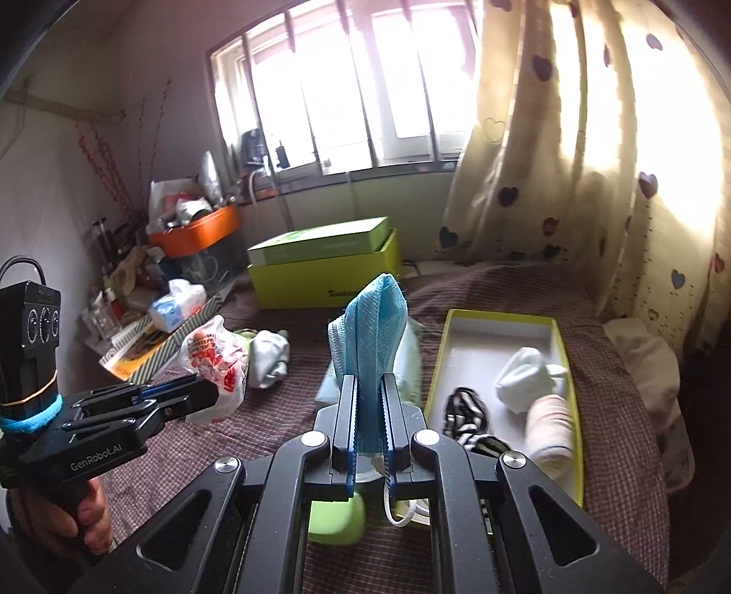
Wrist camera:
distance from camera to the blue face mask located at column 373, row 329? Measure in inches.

4.6in

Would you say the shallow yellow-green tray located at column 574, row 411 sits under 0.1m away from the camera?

no

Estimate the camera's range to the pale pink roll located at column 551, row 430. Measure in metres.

0.184m

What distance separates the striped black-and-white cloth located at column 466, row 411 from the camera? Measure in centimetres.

24.6cm

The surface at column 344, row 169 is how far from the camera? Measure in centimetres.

61.5cm

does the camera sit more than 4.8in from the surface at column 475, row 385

yes

